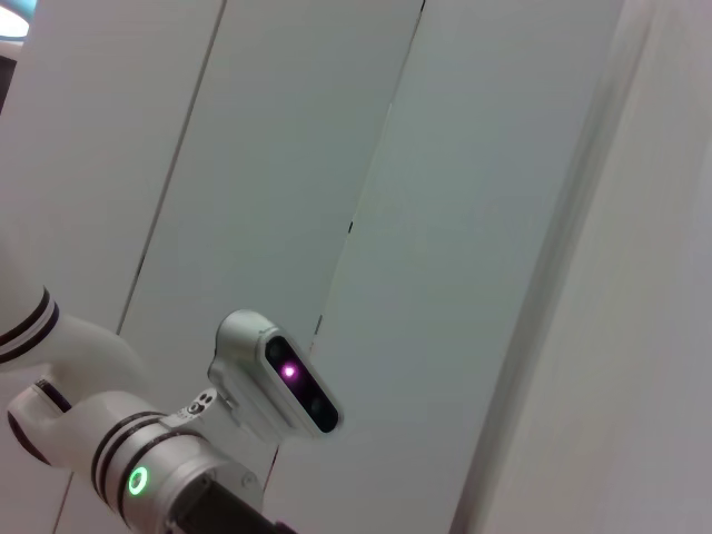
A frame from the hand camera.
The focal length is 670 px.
The spot at pixel (224, 166) to the spot at pixel (411, 327), how far? (in m) Just the number.
0.53
Length of the straight line joining the spot at pixel (416, 397) and the spot at pixel (310, 50)? (in m) Just the number.
0.72
Where along the depth axis is the spot at pixel (411, 327), counting from the camera? (in m) Just the number.
1.25
Depth-wise, the spot at pixel (555, 324) or the spot at pixel (238, 107): which comes first?
spot at pixel (555, 324)
Which lies at the greater depth: the spot at pixel (310, 50) or the spot at pixel (554, 267)?
spot at pixel (310, 50)
Estimate depth: the spot at pixel (416, 397). (in m) Just the number.
1.24
